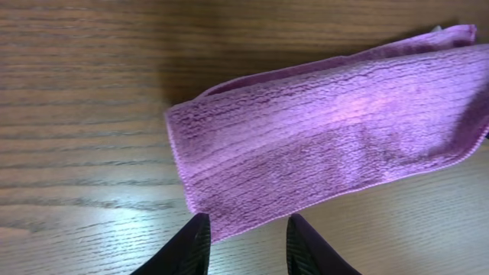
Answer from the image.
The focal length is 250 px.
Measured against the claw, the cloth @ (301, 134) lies right.
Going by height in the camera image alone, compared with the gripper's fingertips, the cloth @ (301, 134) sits higher.
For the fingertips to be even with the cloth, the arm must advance 4.1in.
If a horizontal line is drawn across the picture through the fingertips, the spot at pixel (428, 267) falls below it.
